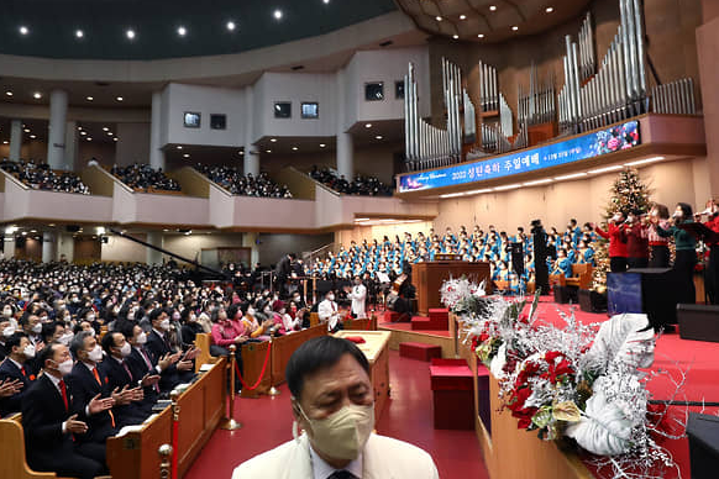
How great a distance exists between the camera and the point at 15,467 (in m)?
3.38

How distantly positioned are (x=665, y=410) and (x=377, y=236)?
22023mm

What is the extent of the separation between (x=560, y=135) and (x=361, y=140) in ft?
39.9

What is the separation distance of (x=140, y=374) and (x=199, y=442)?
1027mm

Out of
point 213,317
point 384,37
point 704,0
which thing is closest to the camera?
point 213,317

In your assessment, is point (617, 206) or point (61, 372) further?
point (617, 206)

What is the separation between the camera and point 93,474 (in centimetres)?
404

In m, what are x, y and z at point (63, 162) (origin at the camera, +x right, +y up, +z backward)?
(-15.33, 4.00, -25.61)

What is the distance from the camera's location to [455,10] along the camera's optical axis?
56.9 feet

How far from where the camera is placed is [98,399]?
442 cm

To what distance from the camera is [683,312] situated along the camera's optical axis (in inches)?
206

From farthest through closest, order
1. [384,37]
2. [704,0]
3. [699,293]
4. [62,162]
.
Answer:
[62,162] → [384,37] → [704,0] → [699,293]

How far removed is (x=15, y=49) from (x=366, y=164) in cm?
1886

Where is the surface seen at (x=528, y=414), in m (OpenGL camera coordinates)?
(0.81, -0.84, -2.59)

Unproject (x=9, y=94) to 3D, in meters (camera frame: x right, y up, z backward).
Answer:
(-19.10, 7.91, -26.60)

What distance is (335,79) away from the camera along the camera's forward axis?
975 inches

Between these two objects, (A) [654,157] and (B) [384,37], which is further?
(B) [384,37]

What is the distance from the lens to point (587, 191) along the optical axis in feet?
54.8

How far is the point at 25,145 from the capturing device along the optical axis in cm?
3380

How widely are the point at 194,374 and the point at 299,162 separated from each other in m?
23.6

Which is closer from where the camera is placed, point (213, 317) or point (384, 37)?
point (213, 317)

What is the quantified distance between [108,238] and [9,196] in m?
5.58

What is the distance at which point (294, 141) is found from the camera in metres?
26.2
